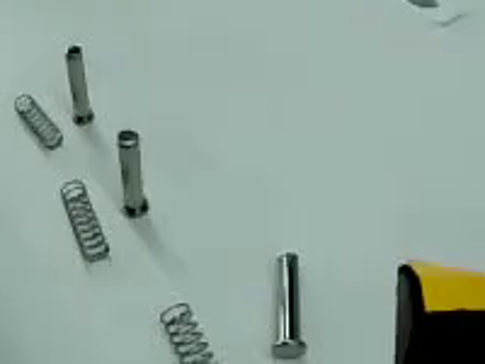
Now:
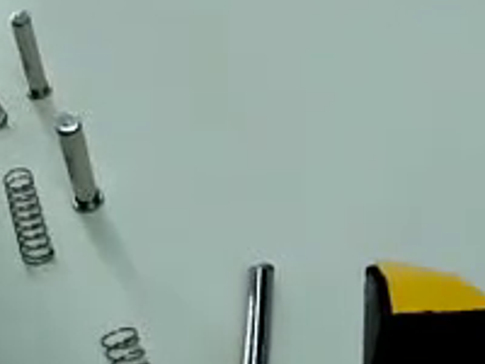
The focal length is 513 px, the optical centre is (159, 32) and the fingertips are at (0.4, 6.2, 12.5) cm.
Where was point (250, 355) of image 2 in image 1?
[284, 326]
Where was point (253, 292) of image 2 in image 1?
[282, 275]
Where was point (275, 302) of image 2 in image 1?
[301, 283]
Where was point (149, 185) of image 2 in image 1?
[187, 194]
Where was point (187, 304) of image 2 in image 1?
[228, 287]
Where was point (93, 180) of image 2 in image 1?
[141, 190]
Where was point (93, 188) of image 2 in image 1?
[141, 196]
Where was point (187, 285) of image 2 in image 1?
[225, 273]
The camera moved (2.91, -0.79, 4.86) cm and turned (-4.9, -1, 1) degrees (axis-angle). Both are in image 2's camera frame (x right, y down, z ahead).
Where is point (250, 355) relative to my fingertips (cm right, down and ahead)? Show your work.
Match in image 1: (284, 326)
Lens distortion: large, but it mostly cancels out here
Without the rotation = (284, 326) rotated by (4.9, 1, -1) degrees = (292, 269)
Parallax in y = 269 - 355 = -86 px
Pixels from centre = 269 - 32 = 237 px
Depth = (focal length * move down - pixels from centre * move ahead) / parallax = (513 * (-0.79) - 237 * 4.86) / (-86) = (-405.27 - 1151.82) / (-86) = -1557.09 / (-86) = 18.1 cm
Right of the camera: about 3.8 cm
Down from the camera: about 13.5 cm
Offset = (right, down, depth) - fingertips = (3.8, 13.5, 18.1) - (0.4, 6.2, 12.5) = (3.4, 7.3, 5.6) cm
Would the fingertips close on that exact spot? no
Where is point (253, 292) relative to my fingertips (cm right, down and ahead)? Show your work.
Match in image 1: (282, 275)
Lens distortion: large, but it mostly cancels out here
Without the rotation = (282, 275) rotated by (4.9, 1, -1) degrees = (291, 222)
Parallax in y = 222 - 292 = -70 px
Pixels from centre = 222 - 32 = 190 px
Depth = (focal length * move down - pixels from centre * move ahead) / parallax = (513 * (-0.79) - 190 * 4.86) / (-70) = (-405.27 - 923.4) / (-70) = -1328.67 / (-70) = 19.0 cm
Right of the camera: about 3.9 cm
Down from the camera: about 10.7 cm
Offset = (right, down, depth) - fingertips = (3.9, 10.7, 19.0) - (0.4, 6.2, 12.5) = (3.5, 4.5, 6.5) cm
Would the fingertips close on that exact spot? no
